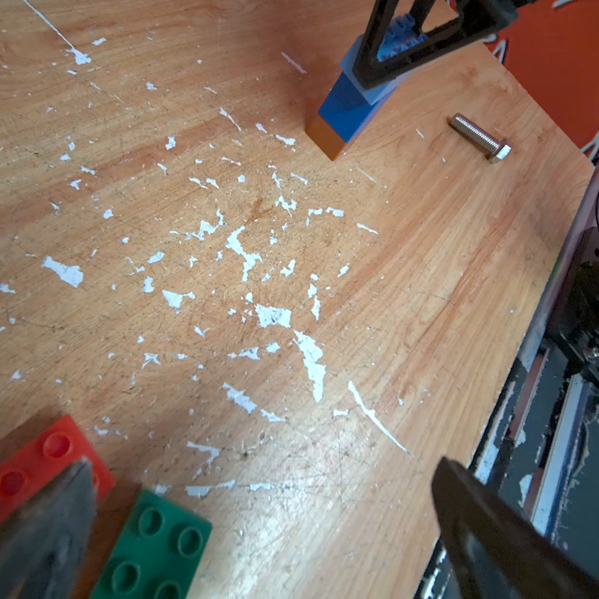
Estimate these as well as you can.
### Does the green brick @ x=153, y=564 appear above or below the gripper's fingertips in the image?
below

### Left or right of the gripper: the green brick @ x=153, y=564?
left

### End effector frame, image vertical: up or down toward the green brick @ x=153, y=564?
down

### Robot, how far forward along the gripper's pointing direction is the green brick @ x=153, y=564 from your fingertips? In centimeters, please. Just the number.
0.8

